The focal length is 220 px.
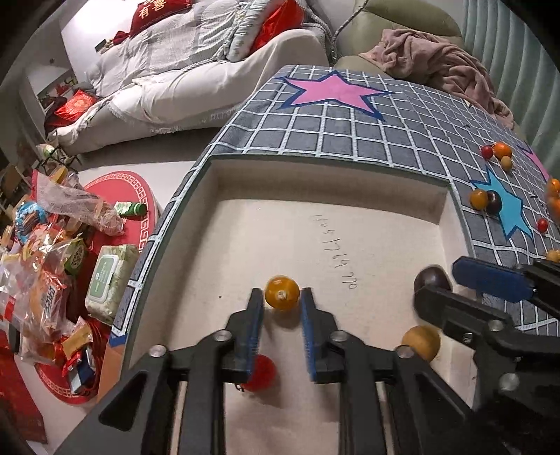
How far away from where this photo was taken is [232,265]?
14.9cm

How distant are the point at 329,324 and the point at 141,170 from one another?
1487 mm

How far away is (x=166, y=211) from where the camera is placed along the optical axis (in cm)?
17.5

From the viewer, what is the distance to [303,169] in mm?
163

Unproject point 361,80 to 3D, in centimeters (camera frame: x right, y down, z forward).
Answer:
(16.5, -33.4, 34.2)

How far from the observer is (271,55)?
595mm

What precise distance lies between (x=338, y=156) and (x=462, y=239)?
0.472 ft

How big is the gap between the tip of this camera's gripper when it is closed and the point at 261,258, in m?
0.03

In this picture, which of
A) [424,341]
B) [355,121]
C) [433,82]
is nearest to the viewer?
[424,341]

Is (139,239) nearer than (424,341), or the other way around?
(424,341)

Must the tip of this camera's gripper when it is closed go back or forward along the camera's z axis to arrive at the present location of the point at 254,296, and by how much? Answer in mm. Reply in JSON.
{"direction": "back", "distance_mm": 19}

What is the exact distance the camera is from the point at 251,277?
143 mm

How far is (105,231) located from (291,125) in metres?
0.48

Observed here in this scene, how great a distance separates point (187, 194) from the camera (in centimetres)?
14.8

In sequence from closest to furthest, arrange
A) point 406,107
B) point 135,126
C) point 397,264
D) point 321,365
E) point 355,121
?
point 321,365, point 397,264, point 355,121, point 406,107, point 135,126

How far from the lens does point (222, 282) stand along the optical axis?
0.469ft

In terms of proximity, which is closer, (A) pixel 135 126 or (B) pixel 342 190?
(B) pixel 342 190

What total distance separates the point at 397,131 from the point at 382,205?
0.496 ft

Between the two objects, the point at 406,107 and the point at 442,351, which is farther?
the point at 406,107

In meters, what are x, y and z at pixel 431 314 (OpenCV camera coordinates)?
(0.089, 0.045, 0.101)

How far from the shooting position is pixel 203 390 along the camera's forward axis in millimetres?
49

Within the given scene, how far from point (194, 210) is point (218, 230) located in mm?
25

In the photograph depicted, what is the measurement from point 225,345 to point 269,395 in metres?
0.06

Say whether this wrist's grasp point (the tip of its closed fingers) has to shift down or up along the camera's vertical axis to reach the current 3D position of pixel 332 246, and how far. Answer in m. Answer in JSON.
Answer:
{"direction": "up", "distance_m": 0.030}

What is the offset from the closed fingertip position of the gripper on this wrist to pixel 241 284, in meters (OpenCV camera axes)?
(-0.027, -0.005, 0.011)

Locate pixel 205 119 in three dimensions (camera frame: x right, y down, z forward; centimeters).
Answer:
(-38.7, -60.1, 91.4)

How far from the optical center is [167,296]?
12.6 centimetres
